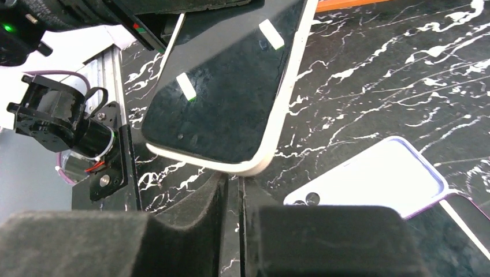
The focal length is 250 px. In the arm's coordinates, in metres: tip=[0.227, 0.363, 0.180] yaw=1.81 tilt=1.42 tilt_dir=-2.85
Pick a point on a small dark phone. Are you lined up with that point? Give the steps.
Small dark phone: at (455, 249)
Where the gripper would land if lowered straight down: (232, 170)
Gap right in the image ~ 0.067 m
Gap up in the image ~ -0.058 m
Image right, in the arm's axes = (cos(yaw), sin(yaw)) = (cos(1.81), sin(1.81)) = (-0.237, 0.972)
Image up, in the arm's axes = (-sin(yaw), cos(yaw)) = (-0.972, -0.237)
Move = gap right * image right + gap up * image up = 0.067 * (-0.237, 0.972) + (-0.058) * (-0.972, -0.237) = (0.040, 0.079) m
Target = tip + move = (0.227, 0.363) + (0.040, 0.079) = (0.267, 0.442) m
Length of the move = sqrt(0.040**2 + 0.079**2) = 0.089 m
Lined up (within 0.02 m)? 0.089 >= 0.02, so no
